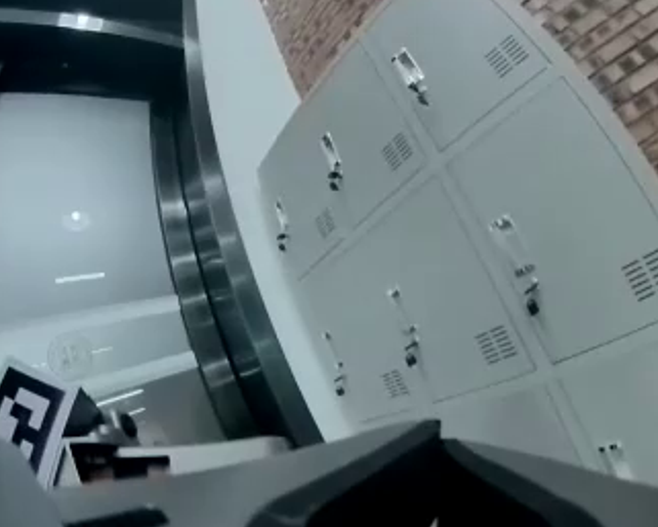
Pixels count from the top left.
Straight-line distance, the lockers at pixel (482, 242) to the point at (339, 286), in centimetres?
41.3 centimetres
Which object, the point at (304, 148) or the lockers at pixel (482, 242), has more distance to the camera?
the point at (304, 148)
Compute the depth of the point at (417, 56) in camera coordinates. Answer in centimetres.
57.1 centimetres
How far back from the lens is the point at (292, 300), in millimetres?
989 millimetres
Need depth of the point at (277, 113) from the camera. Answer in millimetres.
1466 millimetres
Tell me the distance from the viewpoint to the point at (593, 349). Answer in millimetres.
352 millimetres
